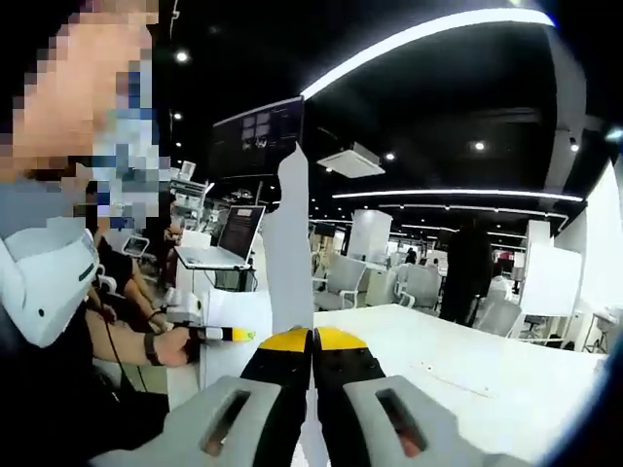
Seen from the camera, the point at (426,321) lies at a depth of 0.86 m.
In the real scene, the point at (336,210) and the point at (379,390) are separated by 5.74 m, point to point.
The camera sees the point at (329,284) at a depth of 2.74 m.
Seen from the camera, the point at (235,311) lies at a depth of 0.39 m.
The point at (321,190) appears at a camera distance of 5.70 m.
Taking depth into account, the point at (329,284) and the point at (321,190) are 3.55 m apart.
